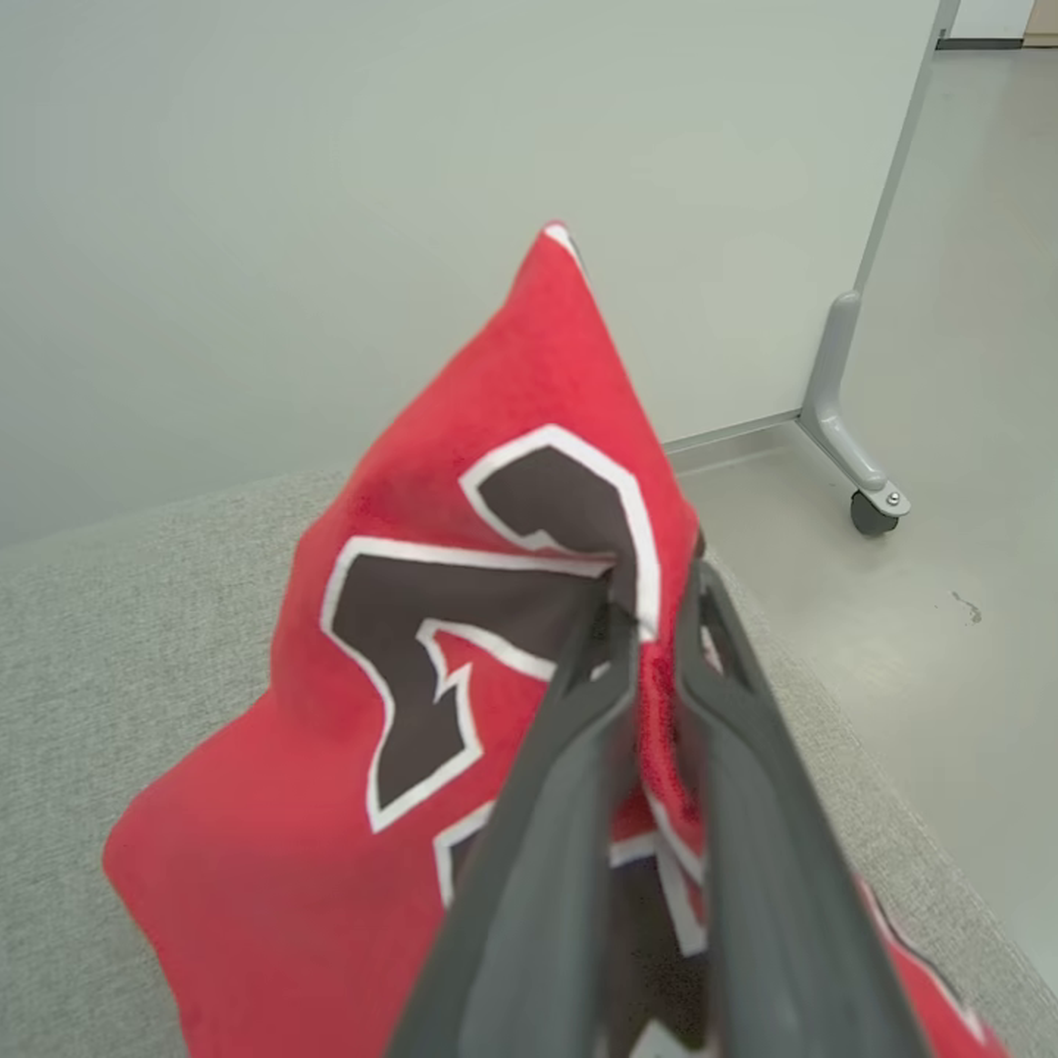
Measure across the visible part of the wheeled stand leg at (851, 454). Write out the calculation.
Real span ≈ 26.3 cm
Edges: (823, 333), (870, 535)
Span in the image = √((870 − 823)² + (535 − 333)²) = 207 px
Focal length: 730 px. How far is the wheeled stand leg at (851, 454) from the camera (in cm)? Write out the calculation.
Depth = focal length × real span ÷ span in the image = 730 × 26.3 ÷ 207 = 92.7 cm
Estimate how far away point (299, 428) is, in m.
0.65
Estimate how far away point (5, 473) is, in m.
0.56
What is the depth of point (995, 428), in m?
1.10
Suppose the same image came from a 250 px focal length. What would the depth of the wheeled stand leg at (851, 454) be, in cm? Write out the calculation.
Depth = focal length × real span ÷ span in the image = 250 × 26.3 ÷ 207 = 31.8 cm
